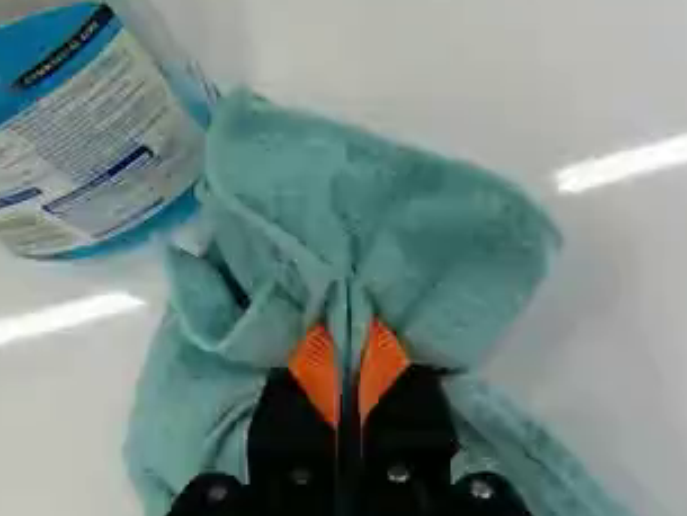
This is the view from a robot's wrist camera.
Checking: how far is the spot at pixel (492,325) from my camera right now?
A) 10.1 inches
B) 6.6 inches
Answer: B) 6.6 inches
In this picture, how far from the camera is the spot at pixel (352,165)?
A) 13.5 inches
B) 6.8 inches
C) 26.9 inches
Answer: B) 6.8 inches
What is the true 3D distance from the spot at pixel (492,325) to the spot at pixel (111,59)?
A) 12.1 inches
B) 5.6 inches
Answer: B) 5.6 inches
